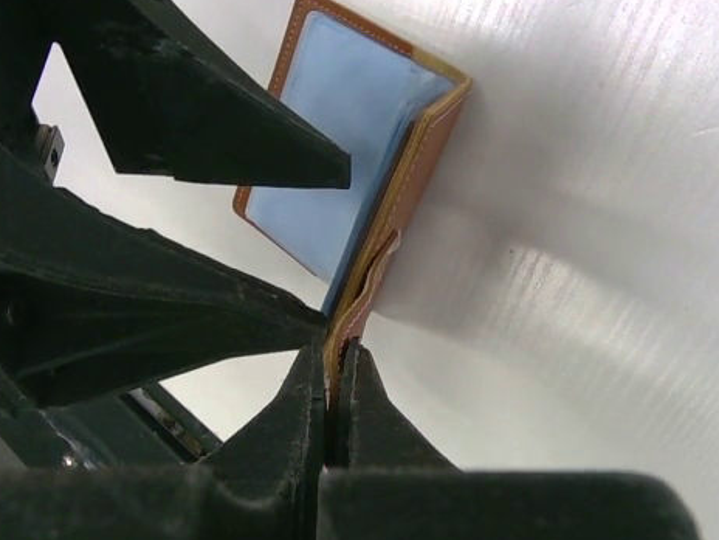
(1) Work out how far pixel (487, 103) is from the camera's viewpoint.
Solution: The photo places pixel (487, 103) at a depth of 21.4 cm.
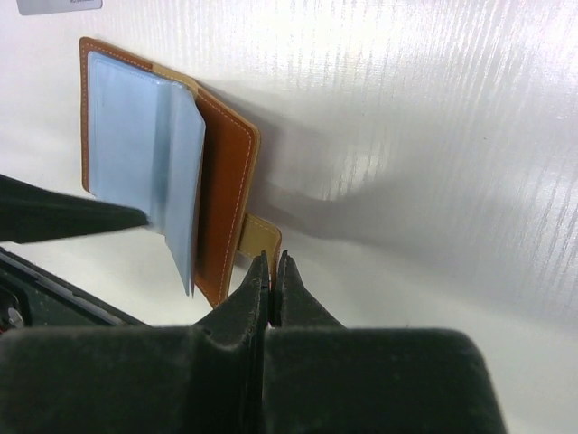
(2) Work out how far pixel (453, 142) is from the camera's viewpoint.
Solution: The photo places pixel (453, 142) at a depth of 13.7 cm.
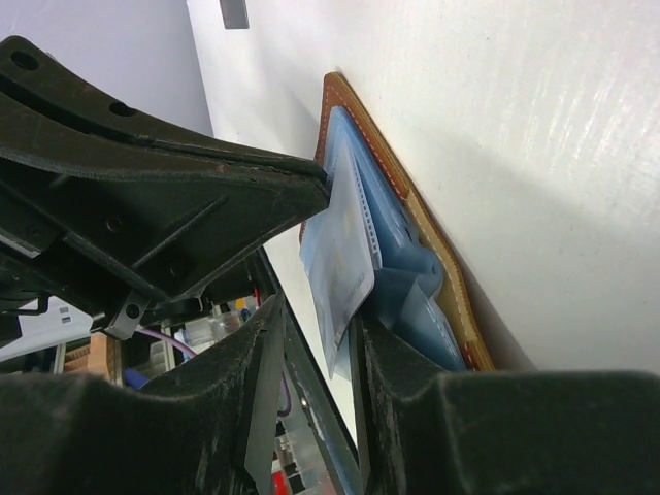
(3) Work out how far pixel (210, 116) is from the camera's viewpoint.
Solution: The photo places pixel (210, 116) at a depth of 60.5 cm.
